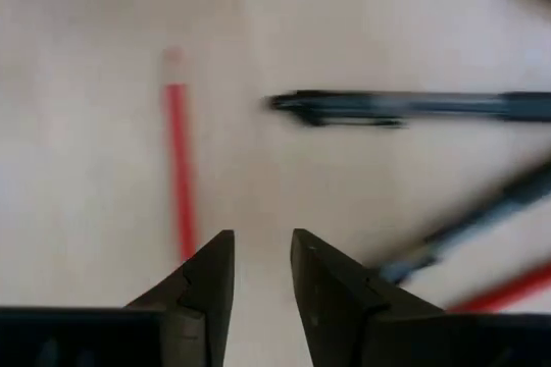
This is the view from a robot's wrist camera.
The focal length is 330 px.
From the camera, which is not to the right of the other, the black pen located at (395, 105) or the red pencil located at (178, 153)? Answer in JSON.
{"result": "the red pencil"}
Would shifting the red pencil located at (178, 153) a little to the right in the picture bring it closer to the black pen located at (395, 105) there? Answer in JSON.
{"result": "yes"}
